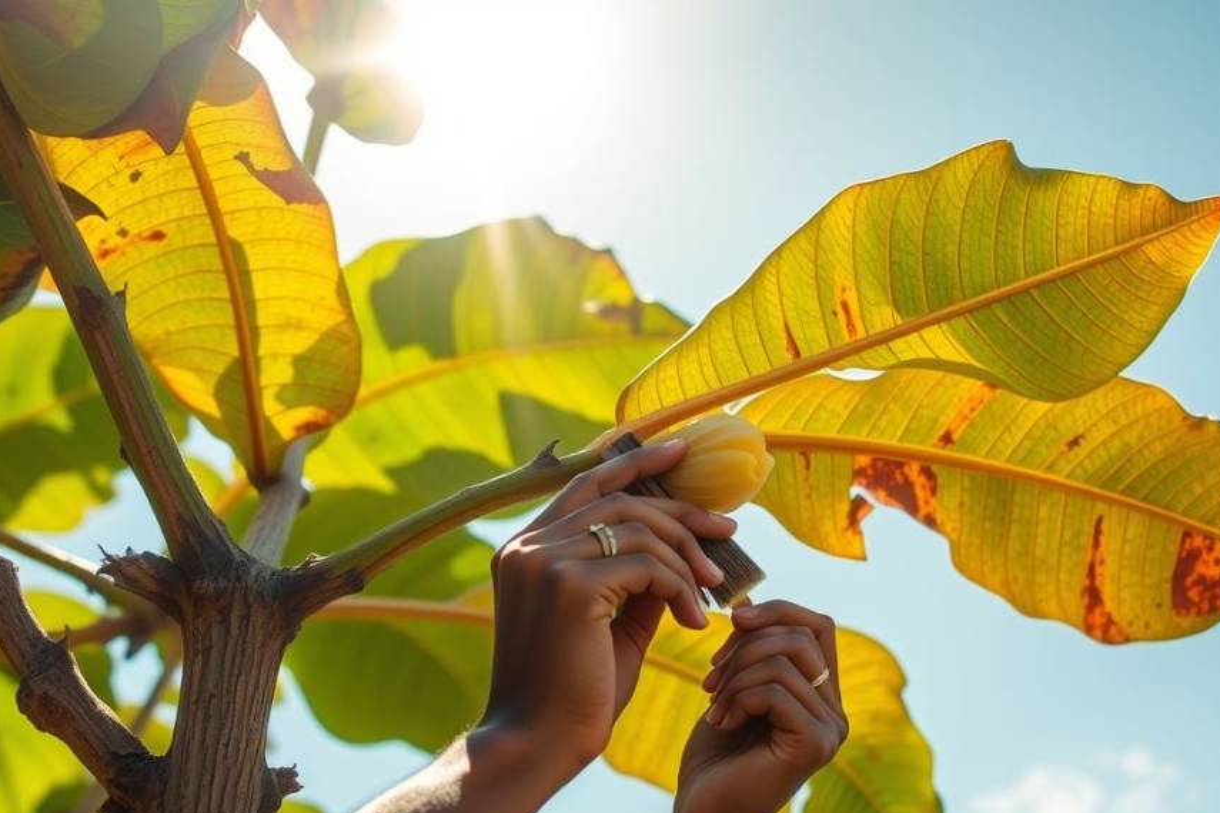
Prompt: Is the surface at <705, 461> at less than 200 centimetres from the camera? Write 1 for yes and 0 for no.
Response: 1

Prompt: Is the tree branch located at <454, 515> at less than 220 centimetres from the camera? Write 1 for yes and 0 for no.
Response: 1

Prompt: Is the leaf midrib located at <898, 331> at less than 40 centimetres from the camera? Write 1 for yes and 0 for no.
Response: 0

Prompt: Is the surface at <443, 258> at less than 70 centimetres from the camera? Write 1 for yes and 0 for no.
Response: 0

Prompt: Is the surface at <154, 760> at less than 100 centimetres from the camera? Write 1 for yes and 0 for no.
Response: 1

